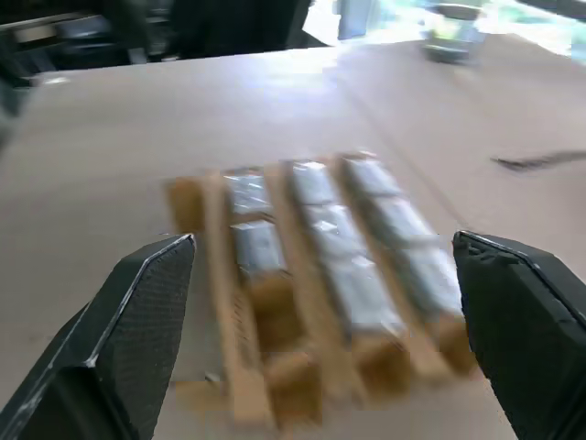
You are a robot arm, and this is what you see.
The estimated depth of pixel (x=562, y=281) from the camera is 6.6 cm.
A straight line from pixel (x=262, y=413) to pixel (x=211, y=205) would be 12.9 cm long.
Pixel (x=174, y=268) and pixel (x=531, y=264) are 7.7 cm apart.
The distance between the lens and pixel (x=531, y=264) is 7.1 cm.
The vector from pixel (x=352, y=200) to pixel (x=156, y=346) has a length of 18.4 cm.
